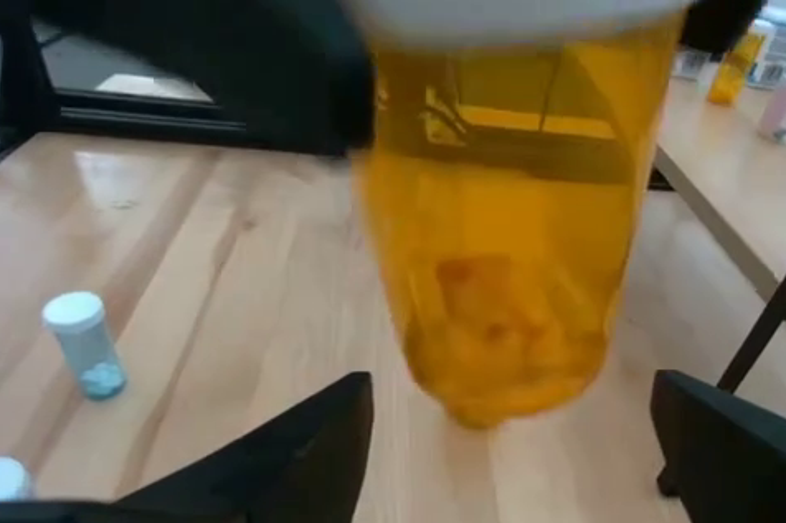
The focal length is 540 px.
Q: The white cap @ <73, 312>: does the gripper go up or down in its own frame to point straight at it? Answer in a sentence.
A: In the tool frame, pointing straight at the white cap @ <73, 312> requires the gripper to move down.
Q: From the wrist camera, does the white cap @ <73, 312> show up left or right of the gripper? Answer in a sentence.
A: Relative to the end effector, the white cap @ <73, 312> falls on the left.
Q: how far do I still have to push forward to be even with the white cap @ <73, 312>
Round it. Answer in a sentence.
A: Along the gripper's pointing direction, the white cap @ <73, 312> lies ahead of the fingertips by 16 cm.
